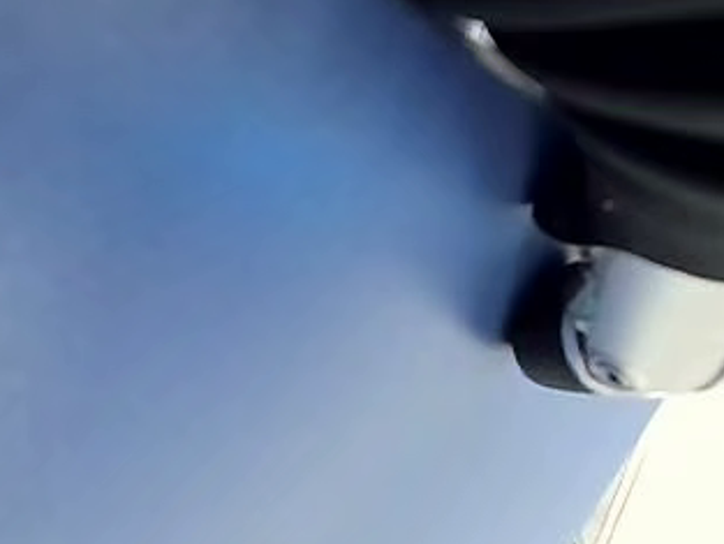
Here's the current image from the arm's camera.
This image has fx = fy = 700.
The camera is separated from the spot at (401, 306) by 10.9 centimeters.
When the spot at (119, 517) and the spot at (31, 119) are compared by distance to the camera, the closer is the spot at (31, 119).
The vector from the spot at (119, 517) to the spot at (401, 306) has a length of 5.5 centimeters.
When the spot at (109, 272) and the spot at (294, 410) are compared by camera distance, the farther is the spot at (294, 410).
